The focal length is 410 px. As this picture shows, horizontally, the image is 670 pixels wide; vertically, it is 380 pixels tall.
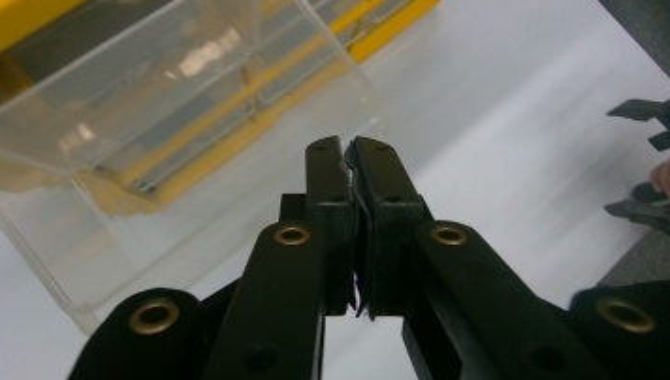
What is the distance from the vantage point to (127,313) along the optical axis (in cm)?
6.1

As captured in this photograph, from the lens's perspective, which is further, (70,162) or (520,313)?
(70,162)

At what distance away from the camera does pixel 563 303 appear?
45.4 centimetres

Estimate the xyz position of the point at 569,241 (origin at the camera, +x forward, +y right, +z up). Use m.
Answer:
(0.464, 0.261, -0.058)

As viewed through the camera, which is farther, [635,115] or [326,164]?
[635,115]

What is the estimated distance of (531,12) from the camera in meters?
0.494

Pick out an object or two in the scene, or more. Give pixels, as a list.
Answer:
- clear drawer [155, 151]

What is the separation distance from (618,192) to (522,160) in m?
0.119

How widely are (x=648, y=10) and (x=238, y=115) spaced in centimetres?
159.7

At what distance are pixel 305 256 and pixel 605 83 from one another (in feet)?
1.802

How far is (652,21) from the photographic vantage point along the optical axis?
4.470ft

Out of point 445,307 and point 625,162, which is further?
point 625,162

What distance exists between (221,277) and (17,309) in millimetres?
192

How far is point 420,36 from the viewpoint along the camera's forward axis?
1.549ft

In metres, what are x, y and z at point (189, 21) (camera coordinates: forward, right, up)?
(0.155, -0.056, 0.065)

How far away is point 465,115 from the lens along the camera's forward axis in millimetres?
468

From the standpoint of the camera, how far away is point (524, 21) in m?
0.492

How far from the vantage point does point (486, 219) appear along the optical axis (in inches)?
17.95
